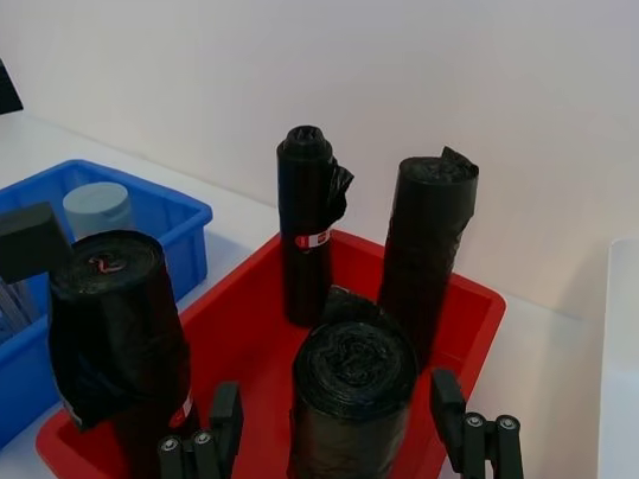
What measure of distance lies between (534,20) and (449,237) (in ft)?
0.549

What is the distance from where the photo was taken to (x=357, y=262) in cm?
36.8

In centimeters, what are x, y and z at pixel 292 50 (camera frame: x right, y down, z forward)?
(-2.5, -17.2, 42.3)

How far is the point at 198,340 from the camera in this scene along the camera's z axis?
31.1cm

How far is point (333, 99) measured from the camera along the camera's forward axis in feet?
1.397

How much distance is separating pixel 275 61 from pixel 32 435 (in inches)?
13.99

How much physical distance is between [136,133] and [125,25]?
133mm

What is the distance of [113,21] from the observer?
0.520 metres

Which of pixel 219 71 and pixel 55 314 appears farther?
pixel 219 71

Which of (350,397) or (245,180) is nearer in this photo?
(350,397)

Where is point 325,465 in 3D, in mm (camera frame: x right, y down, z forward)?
(2, 76, 157)

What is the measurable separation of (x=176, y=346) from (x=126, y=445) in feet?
0.215

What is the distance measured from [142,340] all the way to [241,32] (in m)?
0.342

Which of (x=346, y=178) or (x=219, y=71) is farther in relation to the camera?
(x=219, y=71)

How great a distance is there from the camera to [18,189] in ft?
1.344

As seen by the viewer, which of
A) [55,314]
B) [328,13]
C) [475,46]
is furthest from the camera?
[328,13]

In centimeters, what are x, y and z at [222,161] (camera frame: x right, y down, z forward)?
(-11.3, -9.0, 54.3)

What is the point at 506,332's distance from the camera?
39.6 cm

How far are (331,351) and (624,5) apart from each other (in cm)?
29.1

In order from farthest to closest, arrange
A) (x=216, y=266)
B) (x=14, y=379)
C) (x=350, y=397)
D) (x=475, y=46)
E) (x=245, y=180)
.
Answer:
(x=245, y=180), (x=216, y=266), (x=475, y=46), (x=14, y=379), (x=350, y=397)

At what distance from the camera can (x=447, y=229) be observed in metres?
0.275

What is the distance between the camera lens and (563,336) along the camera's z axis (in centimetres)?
39.4

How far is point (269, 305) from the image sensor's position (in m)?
0.376
